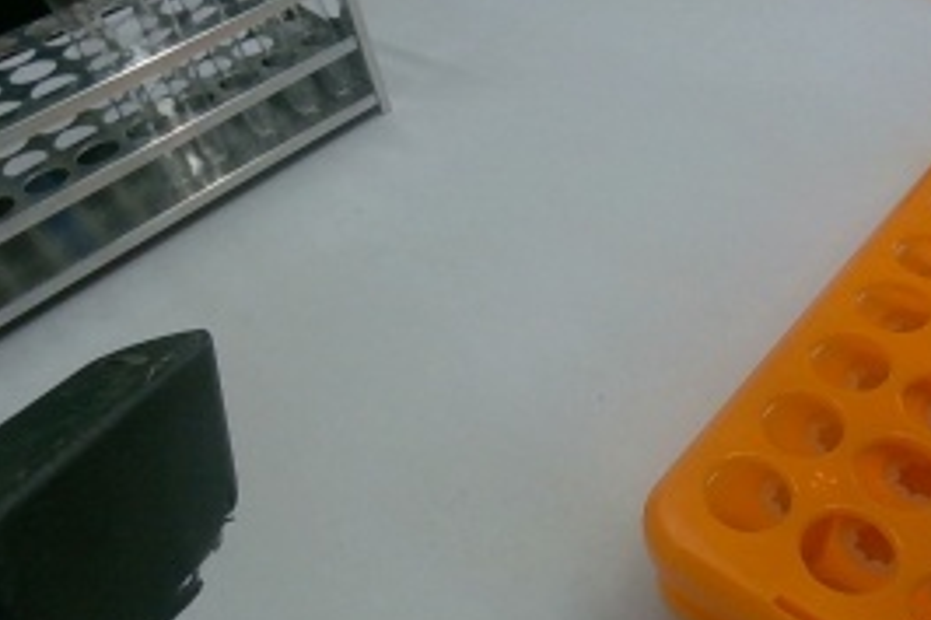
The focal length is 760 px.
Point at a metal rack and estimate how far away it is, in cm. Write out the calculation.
Position in the image: (99, 103)
Endpoints: (31, 27), (125, 250)
Span in pixels = sqrt((125 - 31)^2 + (250 - 27)^2) = 242 px
Physical span ≈ 11.1 cm
Distance from the camera = focal length * physical span / span in pixels = 760 * 11.1 / 242 = 34.9 cm
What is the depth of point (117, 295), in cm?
31.8
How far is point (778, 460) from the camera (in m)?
0.16
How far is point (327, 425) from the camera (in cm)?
25.3
